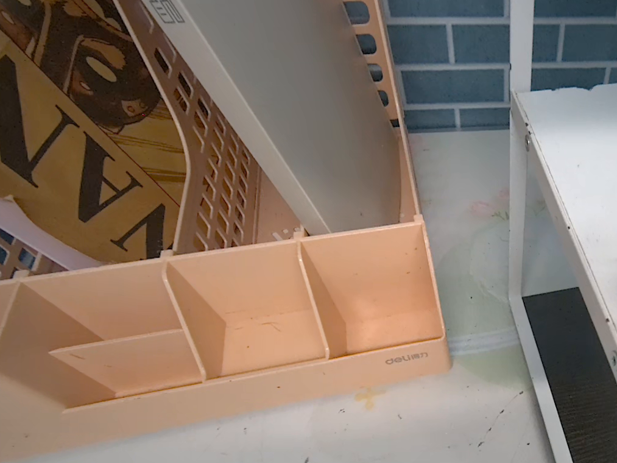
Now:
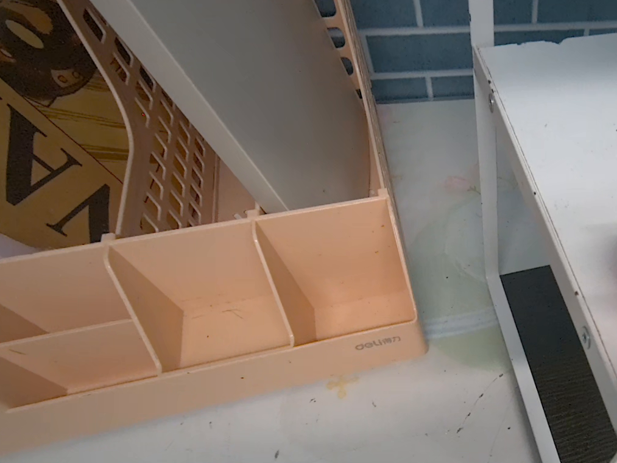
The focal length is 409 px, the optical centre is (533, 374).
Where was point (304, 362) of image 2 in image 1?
[337, 374]
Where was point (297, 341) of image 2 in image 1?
[332, 354]
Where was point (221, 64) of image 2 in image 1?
[281, 101]
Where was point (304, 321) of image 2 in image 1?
[336, 335]
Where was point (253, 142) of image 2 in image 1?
[304, 171]
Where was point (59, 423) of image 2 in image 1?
[108, 424]
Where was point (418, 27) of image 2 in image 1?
[449, 63]
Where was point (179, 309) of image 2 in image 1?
[223, 321]
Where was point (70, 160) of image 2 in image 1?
[133, 182]
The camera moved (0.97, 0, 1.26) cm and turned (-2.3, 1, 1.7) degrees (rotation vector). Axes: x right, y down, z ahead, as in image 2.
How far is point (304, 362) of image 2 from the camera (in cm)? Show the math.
Same point in image 1: (337, 374)
Lens distortion: small
With the camera's turn undone = (337, 374) rotated by (2.3, -1, -1.7) degrees = (328, 363)
Disparity in x = 328 - 304 = 24 px
Pixels from centre = 328 - 533 = -205 px
Depth = (focal length * move right - pixels from centre * move ahead) / disparity = (409 * 0.97 - (-205) * 1.26) / 24 = (396.73 - (-258.3)) / 24 = 655.03 / 24 = 27.3 cm
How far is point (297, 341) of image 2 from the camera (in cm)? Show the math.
Same point in image 1: (332, 354)
Lens distortion: small
With the camera's turn undone = (332, 354) rotated by (2.3, -1, -1.7) degrees = (322, 343)
Disparity in x = 322 - 297 = 25 px
Pixels from centre = 322 - 533 = -211 px
Depth = (focal length * move right - pixels from centre * move ahead) / disparity = (409 * 0.97 - (-211) * 1.26) / 25 = (396.73 - (-265.86)) / 25 = 662.59 / 25 = 26.5 cm
